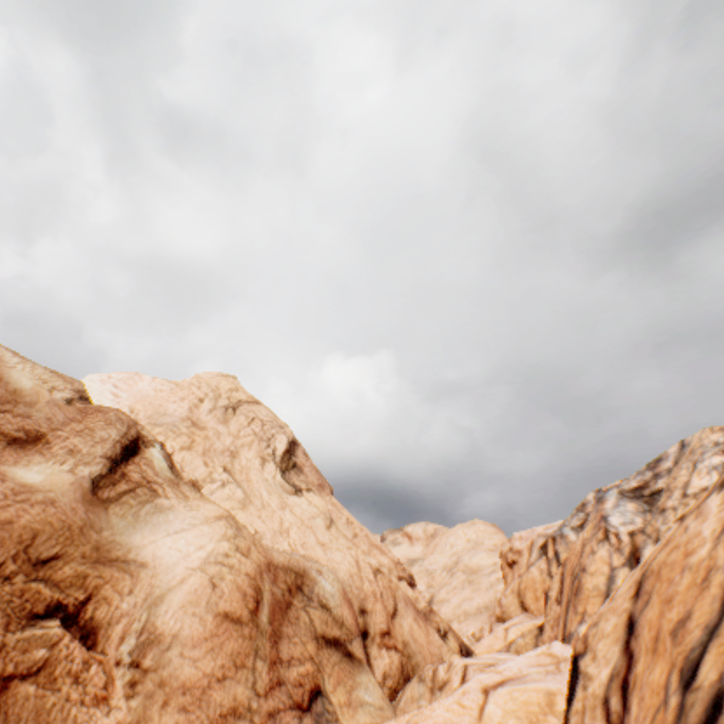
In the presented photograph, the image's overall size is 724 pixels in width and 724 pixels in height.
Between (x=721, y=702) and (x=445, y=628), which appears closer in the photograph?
(x=721, y=702)

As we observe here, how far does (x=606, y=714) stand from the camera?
21.5 feet

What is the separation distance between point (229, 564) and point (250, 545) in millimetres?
970

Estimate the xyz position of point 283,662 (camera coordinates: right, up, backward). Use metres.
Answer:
(-1.98, -7.37, -13.66)

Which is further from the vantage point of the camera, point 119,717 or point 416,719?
point 416,719

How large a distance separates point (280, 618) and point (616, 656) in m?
10.0

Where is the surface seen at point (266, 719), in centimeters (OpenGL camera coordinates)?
(-221, -805, -1250)

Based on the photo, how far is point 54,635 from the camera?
11.4 metres

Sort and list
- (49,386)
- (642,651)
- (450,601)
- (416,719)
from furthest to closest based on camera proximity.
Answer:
1. (450,601)
2. (49,386)
3. (416,719)
4. (642,651)

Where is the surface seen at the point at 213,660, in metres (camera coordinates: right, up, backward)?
(-3.38, -6.72, -12.43)

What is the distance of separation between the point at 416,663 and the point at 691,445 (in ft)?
54.6

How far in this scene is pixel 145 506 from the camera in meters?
14.7

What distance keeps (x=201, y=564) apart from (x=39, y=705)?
162 inches

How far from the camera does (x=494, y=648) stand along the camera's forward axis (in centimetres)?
4032

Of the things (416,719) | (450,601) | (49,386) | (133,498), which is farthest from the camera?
(450,601)

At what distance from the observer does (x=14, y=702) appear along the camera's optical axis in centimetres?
1069

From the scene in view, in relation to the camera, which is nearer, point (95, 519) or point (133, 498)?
point (95, 519)

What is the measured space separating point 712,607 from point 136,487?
13.6 metres

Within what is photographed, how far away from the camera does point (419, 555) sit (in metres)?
75.0

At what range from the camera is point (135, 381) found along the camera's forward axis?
27.2m

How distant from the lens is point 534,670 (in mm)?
12883

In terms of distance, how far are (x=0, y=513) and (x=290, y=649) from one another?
776 centimetres

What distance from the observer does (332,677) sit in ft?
48.6
